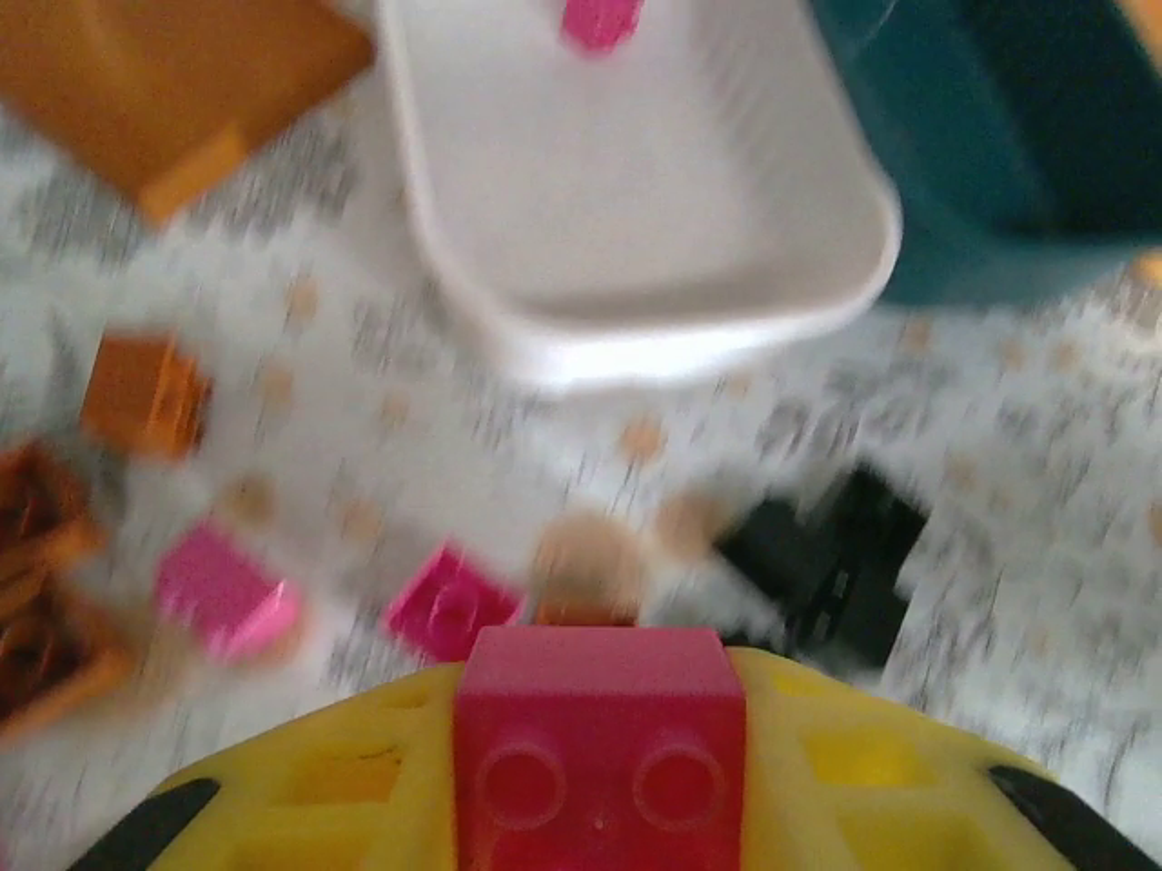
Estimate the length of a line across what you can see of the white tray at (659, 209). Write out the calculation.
True span ~ 16.2 cm
Opposite edges: (411, 194), (894, 194)
Span in the image = 894 - 411 = 483 px
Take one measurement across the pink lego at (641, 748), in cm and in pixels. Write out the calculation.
True span ~ 2.9 cm
Opposite edges: (454, 748), (745, 748)
Span in the image = 745 - 454 = 291 px
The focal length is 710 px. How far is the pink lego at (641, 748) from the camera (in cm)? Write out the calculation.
Distance = focal length * true span / span in the image = 710 * 2.9 / 291 = 7.1 cm
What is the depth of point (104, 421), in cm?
20.0
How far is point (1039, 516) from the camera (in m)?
0.29
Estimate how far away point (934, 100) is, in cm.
36.2
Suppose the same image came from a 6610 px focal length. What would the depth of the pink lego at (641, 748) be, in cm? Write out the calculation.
Distance = focal length * true span / span in the image = 6610 * 2.9 / 291 = 65.9 cm
